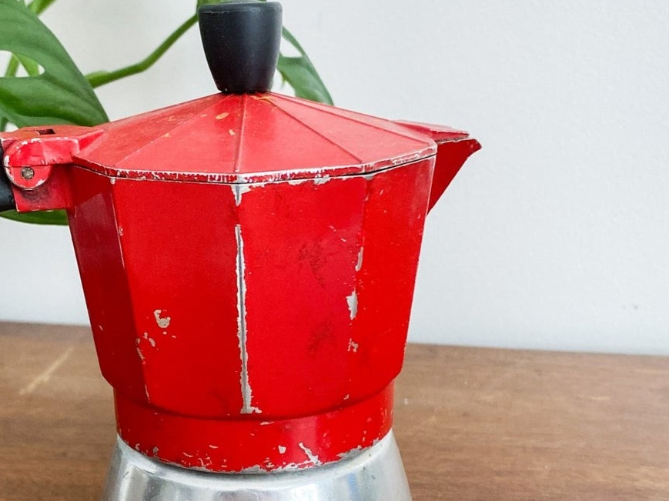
<question>Please tell me how long the hinged lid located at (233, 121) is. [metres]</question>
<answer>about 0.119 metres</answer>
<question>Range to the hinged lid located at (233, 121) (metres)?</question>
<answer>about 0.353 metres</answer>
